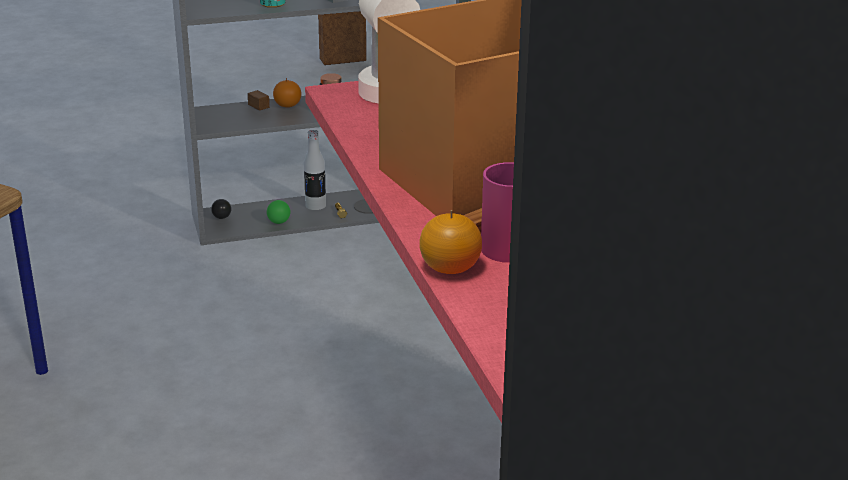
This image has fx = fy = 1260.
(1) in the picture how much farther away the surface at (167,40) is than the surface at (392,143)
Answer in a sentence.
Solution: In this image, the surface at (167,40) is behind the surface at (392,143) by roughly 319 cm.
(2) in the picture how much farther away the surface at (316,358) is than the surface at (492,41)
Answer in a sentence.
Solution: In this image, the surface at (316,358) is behind the surface at (492,41) by roughly 123 cm.
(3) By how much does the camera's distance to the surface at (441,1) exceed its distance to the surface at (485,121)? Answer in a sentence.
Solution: The extra depth of the surface at (441,1) over the surface at (485,121) is 378 cm.
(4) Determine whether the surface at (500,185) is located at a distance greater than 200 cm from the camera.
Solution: no
